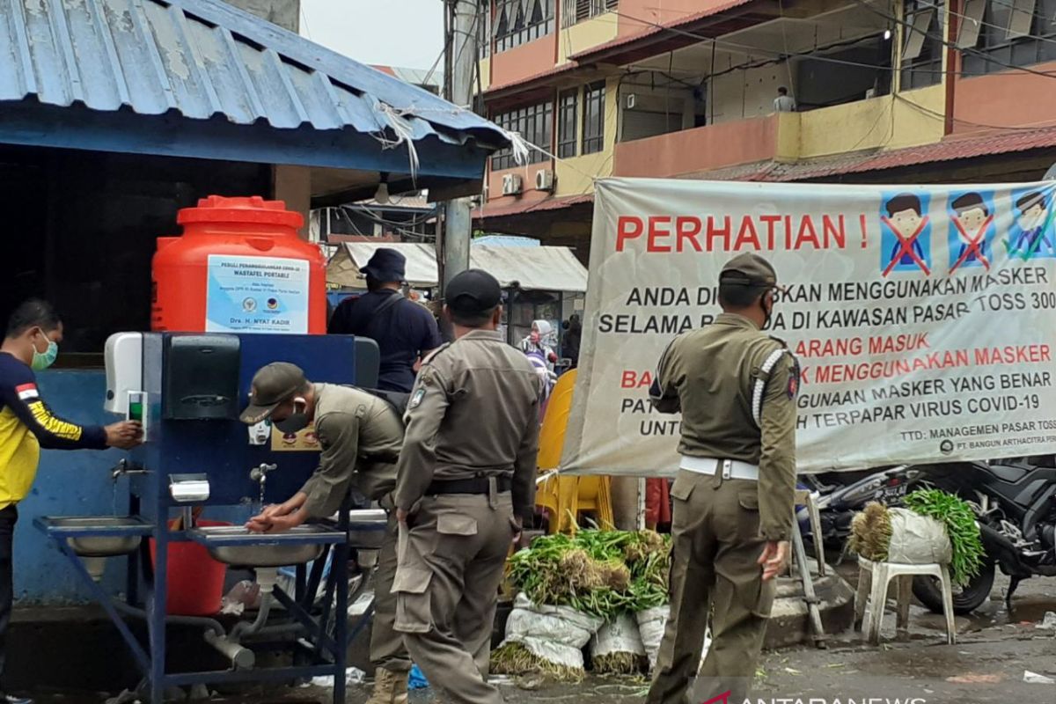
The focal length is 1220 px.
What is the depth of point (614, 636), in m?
6.21
